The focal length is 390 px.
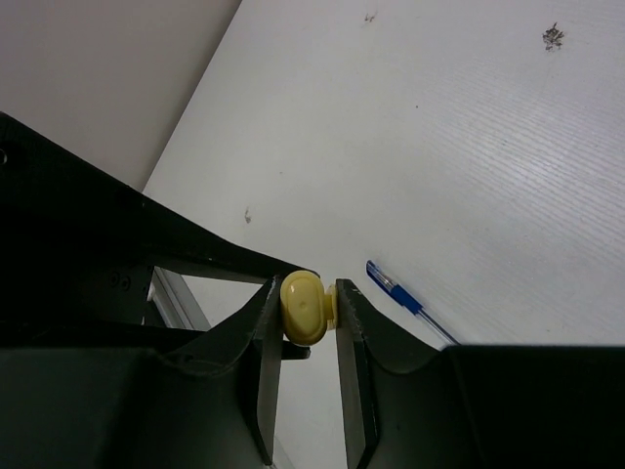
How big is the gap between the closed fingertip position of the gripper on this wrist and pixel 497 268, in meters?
0.199

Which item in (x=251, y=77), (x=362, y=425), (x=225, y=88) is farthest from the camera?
(x=225, y=88)

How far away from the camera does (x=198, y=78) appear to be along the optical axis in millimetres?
645

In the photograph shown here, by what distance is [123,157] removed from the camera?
644 mm

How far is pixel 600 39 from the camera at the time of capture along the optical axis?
0.277m

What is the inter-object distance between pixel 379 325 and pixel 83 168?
9.6 centimetres

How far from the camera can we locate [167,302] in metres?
0.537

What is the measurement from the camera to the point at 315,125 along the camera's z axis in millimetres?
444

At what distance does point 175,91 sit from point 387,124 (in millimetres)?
412

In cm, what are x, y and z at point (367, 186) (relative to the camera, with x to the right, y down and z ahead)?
(5.8, -4.6, 37.9)

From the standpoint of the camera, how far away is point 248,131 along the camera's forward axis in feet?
1.718

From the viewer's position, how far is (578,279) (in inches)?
10.03

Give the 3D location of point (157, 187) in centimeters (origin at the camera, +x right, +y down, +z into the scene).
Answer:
(-26.0, -7.8, 65.8)

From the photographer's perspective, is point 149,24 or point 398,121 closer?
point 398,121

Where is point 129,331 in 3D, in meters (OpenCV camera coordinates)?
(-0.056, 0.031, 0.120)

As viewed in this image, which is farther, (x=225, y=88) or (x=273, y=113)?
(x=225, y=88)

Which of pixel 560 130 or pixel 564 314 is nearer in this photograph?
pixel 564 314

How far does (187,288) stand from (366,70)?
36.2 cm

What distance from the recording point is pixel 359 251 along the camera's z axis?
1.211 feet

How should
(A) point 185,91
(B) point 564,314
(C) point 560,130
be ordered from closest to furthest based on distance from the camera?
(B) point 564,314 < (C) point 560,130 < (A) point 185,91

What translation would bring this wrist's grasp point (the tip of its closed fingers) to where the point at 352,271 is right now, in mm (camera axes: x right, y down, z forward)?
(41, 16, 221)

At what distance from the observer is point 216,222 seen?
52.8 cm

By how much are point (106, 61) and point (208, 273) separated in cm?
53.8

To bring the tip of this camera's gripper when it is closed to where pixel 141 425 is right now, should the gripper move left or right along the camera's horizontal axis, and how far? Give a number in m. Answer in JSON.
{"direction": "left", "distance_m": 0.016}

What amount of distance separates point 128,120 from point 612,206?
0.634 meters

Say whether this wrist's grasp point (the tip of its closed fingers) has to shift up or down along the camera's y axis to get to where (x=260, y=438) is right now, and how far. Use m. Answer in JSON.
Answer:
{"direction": "down", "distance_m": 0.025}

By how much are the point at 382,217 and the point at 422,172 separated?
0.178 ft
